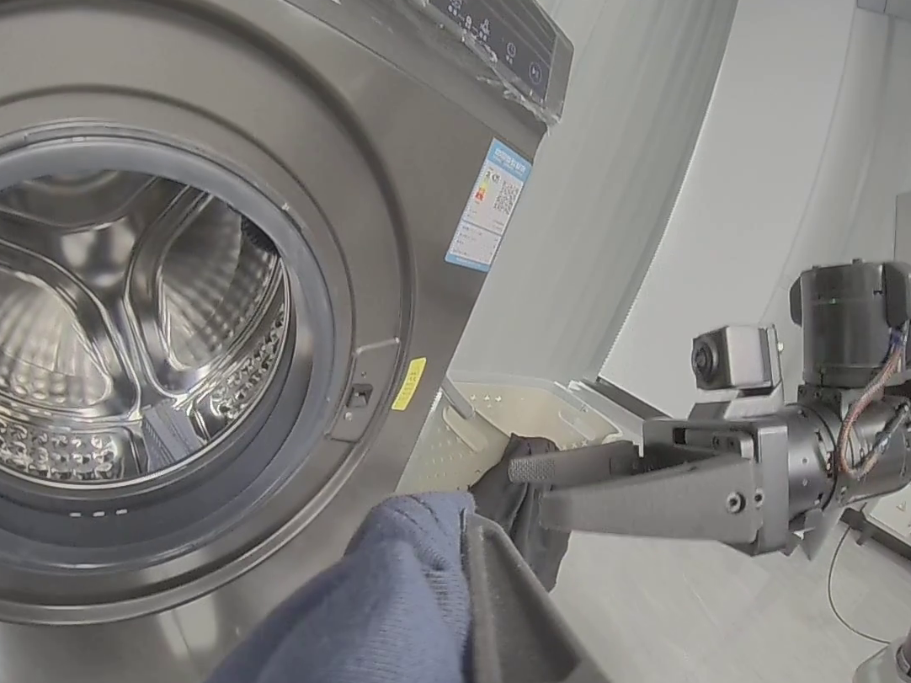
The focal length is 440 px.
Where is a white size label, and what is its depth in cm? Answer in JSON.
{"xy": [504, 171], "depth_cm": 37.1}
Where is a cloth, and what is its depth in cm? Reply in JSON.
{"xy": [504, 504], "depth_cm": 63.3}
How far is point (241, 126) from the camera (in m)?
0.223
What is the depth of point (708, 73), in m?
2.046
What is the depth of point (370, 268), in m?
0.324
